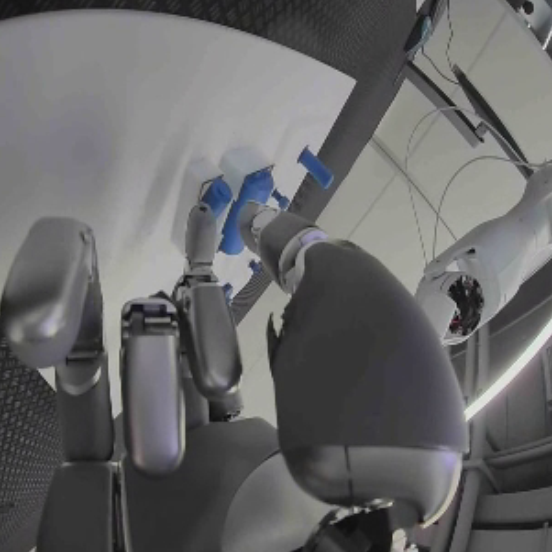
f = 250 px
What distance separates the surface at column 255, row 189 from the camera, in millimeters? 161 millimeters
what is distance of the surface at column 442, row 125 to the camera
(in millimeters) 1227 millimeters
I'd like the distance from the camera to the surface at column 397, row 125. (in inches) 55.5 inches
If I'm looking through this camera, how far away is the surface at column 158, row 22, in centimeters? 6.2 centimeters
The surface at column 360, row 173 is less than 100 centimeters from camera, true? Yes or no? no
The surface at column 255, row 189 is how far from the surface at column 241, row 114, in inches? 1.6 inches
